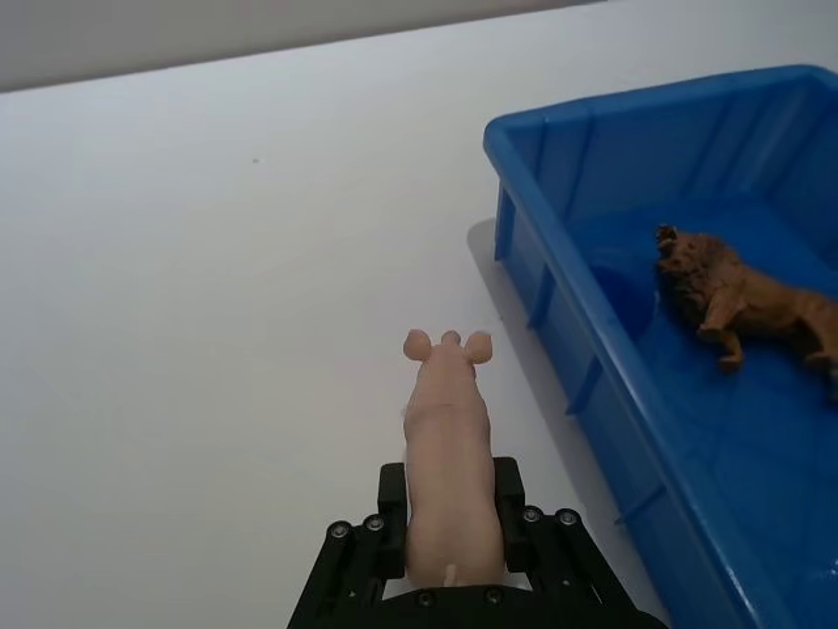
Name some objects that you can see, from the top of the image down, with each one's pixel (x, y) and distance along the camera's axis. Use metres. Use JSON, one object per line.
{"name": "brown lion figurine", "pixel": [707, 282], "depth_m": 0.225}
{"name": "blue plastic bin", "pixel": [726, 488], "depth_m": 0.200}

